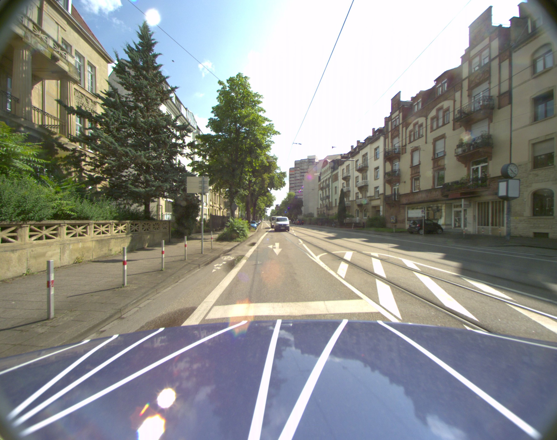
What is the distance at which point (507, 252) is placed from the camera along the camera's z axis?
11.0m

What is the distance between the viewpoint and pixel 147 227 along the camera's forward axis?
1015 cm

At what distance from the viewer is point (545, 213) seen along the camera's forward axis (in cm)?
1586

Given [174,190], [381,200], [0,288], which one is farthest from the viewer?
[381,200]

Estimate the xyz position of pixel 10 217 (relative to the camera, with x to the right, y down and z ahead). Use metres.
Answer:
(-6.45, -0.12, 4.69)

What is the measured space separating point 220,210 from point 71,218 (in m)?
47.9

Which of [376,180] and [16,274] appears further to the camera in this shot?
[376,180]

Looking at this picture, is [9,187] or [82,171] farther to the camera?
[82,171]

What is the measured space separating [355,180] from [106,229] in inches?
1715

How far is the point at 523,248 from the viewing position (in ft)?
38.2

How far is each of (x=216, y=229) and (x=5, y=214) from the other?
20.0 m

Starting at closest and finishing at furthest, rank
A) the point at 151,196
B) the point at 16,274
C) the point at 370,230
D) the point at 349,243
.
the point at 16,274
the point at 151,196
the point at 349,243
the point at 370,230

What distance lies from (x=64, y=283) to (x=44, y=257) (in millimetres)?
1262

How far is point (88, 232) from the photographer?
22.1ft

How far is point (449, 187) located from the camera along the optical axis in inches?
800

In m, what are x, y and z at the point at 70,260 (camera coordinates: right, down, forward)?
(-6.50, 1.18, 6.07)

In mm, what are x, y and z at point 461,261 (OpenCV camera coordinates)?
(7180, 1554, 7727)

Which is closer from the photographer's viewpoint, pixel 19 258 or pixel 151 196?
pixel 19 258

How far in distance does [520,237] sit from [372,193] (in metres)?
22.0

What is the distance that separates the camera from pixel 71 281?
513cm

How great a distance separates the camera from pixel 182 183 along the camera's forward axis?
1046 cm

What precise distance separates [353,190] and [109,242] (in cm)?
4377

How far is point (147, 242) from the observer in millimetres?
10097
